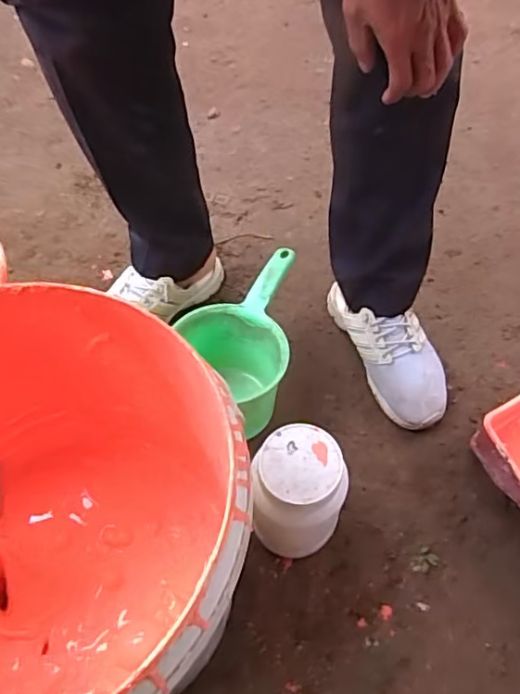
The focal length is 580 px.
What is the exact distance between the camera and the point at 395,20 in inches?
18.22

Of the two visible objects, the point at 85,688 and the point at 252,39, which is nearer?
the point at 85,688

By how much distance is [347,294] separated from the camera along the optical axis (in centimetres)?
76.0

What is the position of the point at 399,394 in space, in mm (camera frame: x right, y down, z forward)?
(179, 60, 728)

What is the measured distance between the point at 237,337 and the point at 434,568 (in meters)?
0.361

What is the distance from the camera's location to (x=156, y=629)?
0.553 m

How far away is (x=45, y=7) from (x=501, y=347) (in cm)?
68.3

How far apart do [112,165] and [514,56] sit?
103.5 centimetres

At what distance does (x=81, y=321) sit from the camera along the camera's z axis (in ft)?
1.524

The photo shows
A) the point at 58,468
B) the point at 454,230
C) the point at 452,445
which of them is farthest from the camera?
the point at 454,230

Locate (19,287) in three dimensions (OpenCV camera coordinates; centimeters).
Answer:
(-17.2, -4.3, 43.4)

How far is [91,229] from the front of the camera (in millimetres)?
957

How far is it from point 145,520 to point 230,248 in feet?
1.570

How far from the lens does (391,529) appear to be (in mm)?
678

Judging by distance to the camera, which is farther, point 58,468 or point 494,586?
point 494,586

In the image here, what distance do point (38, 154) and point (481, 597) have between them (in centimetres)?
99.4

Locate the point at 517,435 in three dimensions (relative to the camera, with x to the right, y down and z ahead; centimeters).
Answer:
(33.8, 11.6, 73.4)

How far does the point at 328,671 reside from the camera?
0.611 m

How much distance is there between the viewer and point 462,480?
717 millimetres

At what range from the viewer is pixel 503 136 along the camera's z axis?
107.5 centimetres

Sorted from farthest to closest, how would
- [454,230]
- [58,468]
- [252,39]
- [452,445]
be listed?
[252,39] > [454,230] > [452,445] > [58,468]

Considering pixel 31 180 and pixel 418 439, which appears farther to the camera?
pixel 31 180

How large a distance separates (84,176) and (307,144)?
1.310 feet
